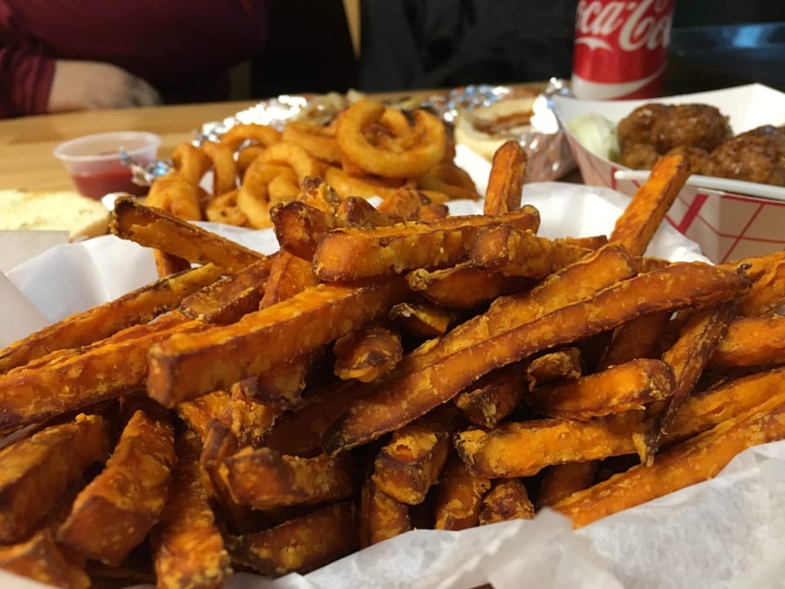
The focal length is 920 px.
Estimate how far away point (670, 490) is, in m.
0.34
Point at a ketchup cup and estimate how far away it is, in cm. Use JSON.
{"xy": [106, 161], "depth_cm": 61.3}
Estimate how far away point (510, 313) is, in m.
0.34
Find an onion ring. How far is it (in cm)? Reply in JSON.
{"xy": [385, 157], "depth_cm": 50.7}
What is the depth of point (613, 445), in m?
0.34
